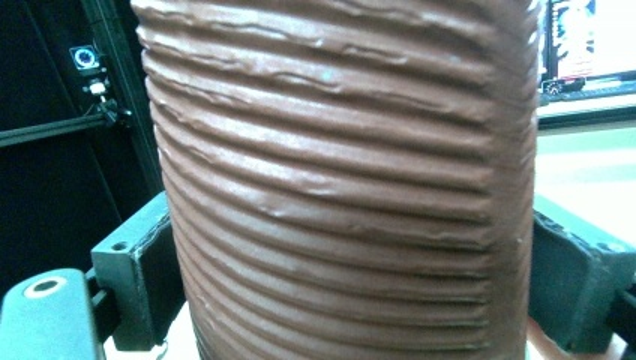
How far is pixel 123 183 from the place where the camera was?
124.5 cm

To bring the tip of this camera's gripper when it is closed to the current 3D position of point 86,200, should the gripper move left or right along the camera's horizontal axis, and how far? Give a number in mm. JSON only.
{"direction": "left", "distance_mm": 809}

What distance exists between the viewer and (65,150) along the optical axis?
1070 mm

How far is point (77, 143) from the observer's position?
1.11 m

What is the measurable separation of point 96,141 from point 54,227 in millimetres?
322

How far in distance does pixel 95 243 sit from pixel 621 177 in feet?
6.37

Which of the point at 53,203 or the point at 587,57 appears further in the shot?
the point at 587,57

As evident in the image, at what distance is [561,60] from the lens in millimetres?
1507

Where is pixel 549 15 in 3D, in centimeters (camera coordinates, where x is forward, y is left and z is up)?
(148.2, -106.6, 75.2)

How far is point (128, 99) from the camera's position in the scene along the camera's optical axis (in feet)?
3.95

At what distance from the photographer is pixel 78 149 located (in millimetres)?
1110

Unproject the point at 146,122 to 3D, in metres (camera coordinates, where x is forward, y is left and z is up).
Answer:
(1.264, 0.664, 0.224)

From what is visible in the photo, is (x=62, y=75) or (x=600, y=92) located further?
(x=600, y=92)

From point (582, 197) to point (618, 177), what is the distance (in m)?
0.13

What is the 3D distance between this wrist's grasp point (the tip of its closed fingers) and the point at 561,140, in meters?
1.51

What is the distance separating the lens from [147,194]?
1.33 meters

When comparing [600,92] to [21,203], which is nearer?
[21,203]

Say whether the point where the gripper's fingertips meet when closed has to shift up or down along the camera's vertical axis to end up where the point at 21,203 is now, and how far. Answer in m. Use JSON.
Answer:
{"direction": "down", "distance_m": 0.063}

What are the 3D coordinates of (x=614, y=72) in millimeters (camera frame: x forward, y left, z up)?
(1443, -1322, 476)

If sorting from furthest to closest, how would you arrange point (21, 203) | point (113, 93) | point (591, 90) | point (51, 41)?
point (591, 90) > point (113, 93) > point (51, 41) > point (21, 203)

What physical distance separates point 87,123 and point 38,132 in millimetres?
156

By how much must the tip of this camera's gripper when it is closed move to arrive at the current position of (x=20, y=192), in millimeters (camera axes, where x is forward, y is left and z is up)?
(839, 881, -32)

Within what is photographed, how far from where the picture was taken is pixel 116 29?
117.6 centimetres

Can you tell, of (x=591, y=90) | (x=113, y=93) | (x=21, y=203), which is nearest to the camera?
(x=21, y=203)

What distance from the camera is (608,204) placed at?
1.25 meters

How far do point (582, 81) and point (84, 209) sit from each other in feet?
6.96

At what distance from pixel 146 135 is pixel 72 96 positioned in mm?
258
